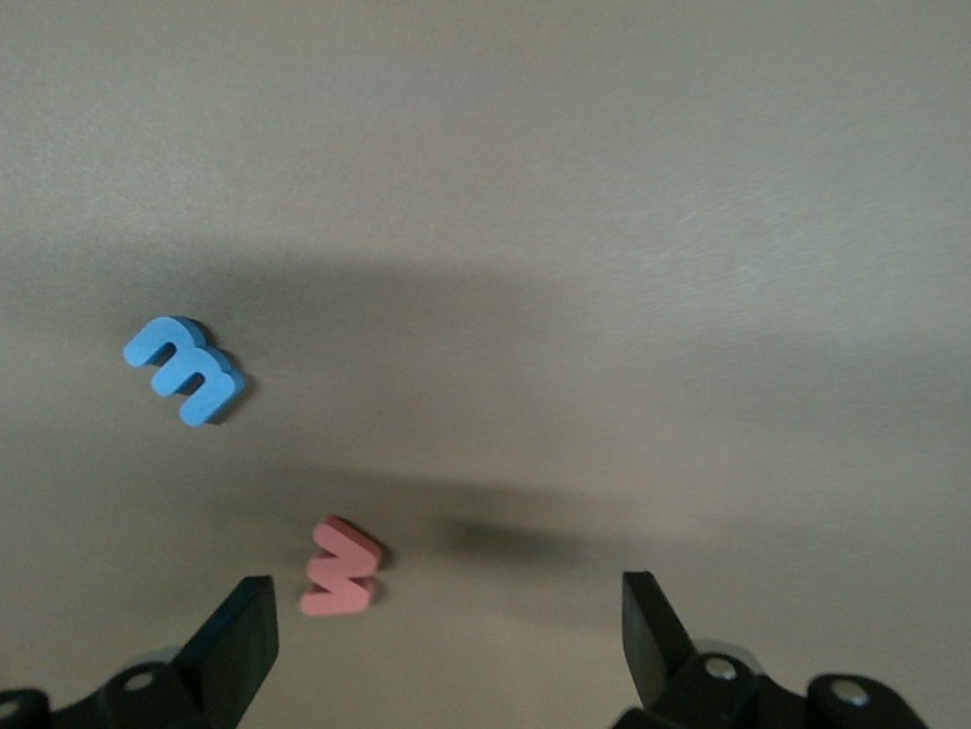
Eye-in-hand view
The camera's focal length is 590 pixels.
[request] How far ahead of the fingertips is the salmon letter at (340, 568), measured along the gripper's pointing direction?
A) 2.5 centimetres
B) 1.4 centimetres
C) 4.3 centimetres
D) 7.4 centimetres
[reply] C
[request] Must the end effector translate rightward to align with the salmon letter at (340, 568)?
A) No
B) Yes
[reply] A
